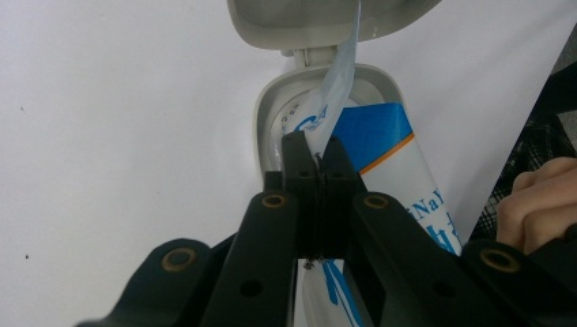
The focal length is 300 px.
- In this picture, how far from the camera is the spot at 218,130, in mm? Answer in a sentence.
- Seen from the camera, the spot at 218,130 lies at a depth of 234 mm.
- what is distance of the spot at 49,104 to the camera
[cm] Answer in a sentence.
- The spot at 49,104 lies at roughly 22.3 cm from the camera.
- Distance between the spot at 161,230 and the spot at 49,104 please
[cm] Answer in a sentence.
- The direct distance between the spot at 161,230 and the spot at 49,104 works out to 12.8 cm.
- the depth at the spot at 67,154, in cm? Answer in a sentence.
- In camera coordinates, the spot at 67,154 has a depth of 22.6 cm.
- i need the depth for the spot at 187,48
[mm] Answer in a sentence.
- Looking through the camera, the spot at 187,48 is about 229 mm away.
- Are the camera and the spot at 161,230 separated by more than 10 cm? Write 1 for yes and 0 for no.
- 1
